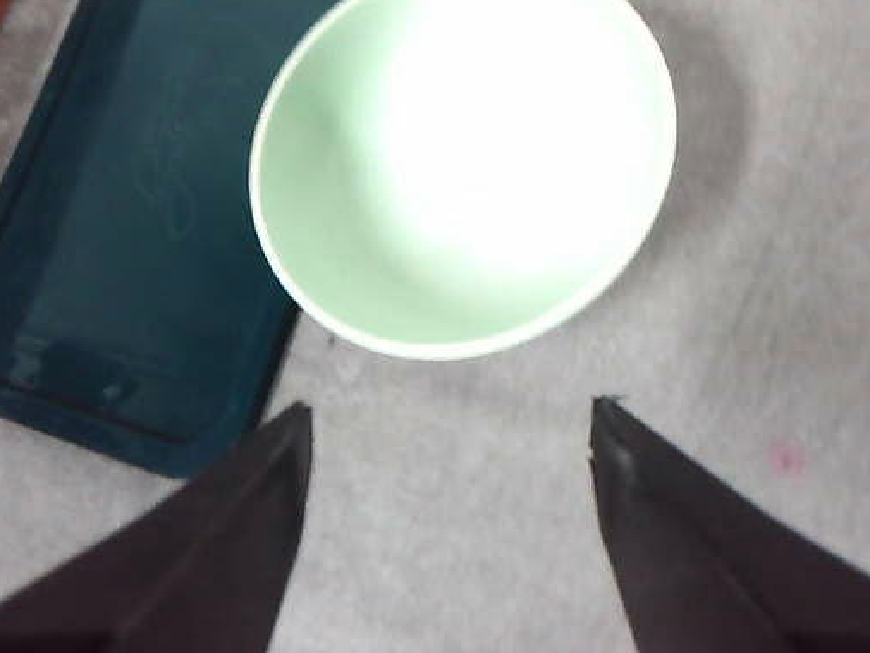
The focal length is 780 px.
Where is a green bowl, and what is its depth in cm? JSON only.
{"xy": [461, 153], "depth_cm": 30.3}
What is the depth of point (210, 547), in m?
0.083
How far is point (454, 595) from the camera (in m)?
0.254
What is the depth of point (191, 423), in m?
0.295
